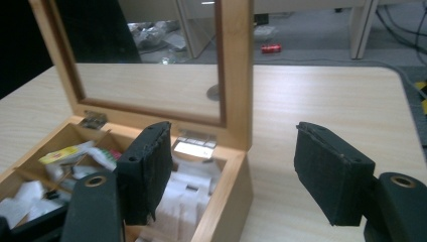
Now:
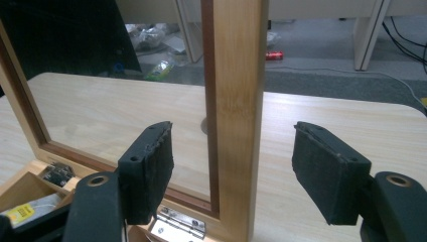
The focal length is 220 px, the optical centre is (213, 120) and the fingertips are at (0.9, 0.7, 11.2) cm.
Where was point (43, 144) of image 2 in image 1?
[81, 100]
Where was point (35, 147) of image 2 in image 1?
[74, 104]
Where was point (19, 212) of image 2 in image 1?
[67, 150]
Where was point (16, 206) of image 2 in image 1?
[63, 148]
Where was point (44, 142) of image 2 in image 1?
[82, 98]
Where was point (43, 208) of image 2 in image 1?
[84, 147]
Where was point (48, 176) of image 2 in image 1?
[86, 125]
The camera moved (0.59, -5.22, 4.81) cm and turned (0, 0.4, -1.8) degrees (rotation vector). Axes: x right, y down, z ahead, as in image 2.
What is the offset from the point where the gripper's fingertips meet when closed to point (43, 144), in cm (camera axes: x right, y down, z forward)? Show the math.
Same point in image 1: (81, 100)
Lens distortion: small
With the camera's turn undone = (81, 100) rotated by (0, -0.4, 1.8) degrees = (80, 96)
Shift in y = 96 - 144 = -48 px
Pixels from centre = 96 - 120 = -24 px
Depth = (focal length * move down - pixels from centre * move ahead) / shift = (220 * (-5.22) - (-24) * 4.81) / (-48) = (-1148.4 - (-115.44)) / (-48) = -1032.96 / (-48) = 21.5 cm
Right of the camera = (x - centre x) * depth / focal length = (43 - 213) * 21.5 / 220 = -16.6 cm
Down from the camera = (y - centre y) * depth / focal length = (144 - 120) * 21.5 / 220 = 2.3 cm
Offset = (right, down, depth) - fingertips = (-16.6, 2.3, 21.5) - (0.9, 0.7, 11.2) = (-17.5, 1.6, 10.3) cm
Would closing now pinch that exact spot? no
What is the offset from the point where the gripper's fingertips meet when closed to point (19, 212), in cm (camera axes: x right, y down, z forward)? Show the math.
Same point in image 1: (67, 150)
Lens distortion: small
With the camera's turn undone = (67, 150) rotated by (0, -0.4, 1.8) degrees = (64, 145)
Shift in y = 145 - 212 = -67 px
Pixels from centre = 145 - 120 = 25 px
Depth = (focal length * move down - pixels from centre * move ahead) / shift = (220 * (-5.22) - 25 * 4.81) / (-67) = (-1148.4 - 120.25) / (-67) = -1268.65 / (-67) = 18.9 cm
Right of the camera ≈ -16.8 cm
Down from the camera ≈ 8.0 cm
Offset = (right, down, depth) - fingertips = (-16.8, 8.0, 18.9) - (0.9, 0.7, 11.2) = (-17.7, 7.3, 7.7) cm
Would closing now pinch that exact spot? no
